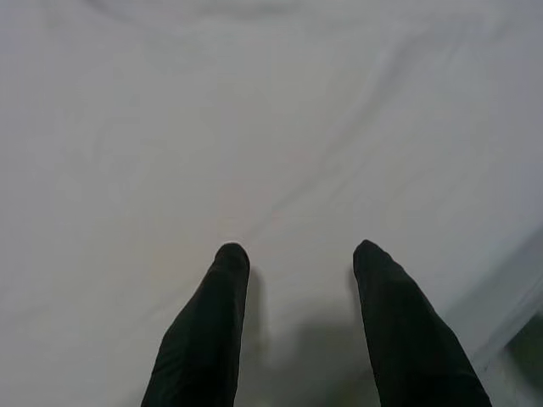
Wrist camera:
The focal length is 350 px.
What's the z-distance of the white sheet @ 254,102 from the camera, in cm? Around 18.9 centimeters
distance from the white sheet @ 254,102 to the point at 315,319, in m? Around 0.120 meters
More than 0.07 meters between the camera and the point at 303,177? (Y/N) Y
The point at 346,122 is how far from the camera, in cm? Around 17.2 centimeters
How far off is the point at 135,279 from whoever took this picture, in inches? Around 5.7 inches
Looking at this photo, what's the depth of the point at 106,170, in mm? Around 183 millimeters
